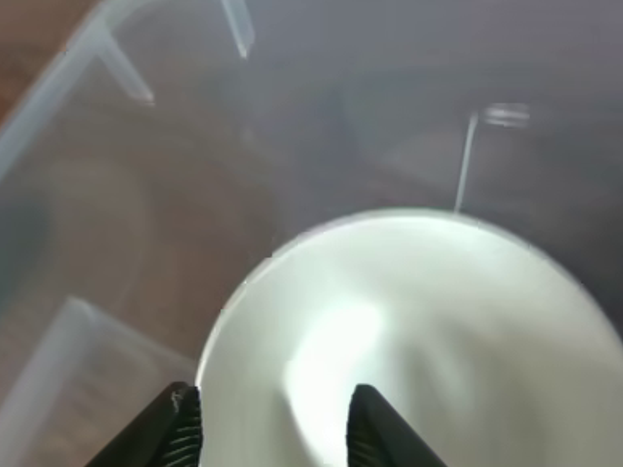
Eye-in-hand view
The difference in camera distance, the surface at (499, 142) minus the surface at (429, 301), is 62mm.
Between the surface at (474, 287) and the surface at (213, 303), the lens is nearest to the surface at (474, 287).
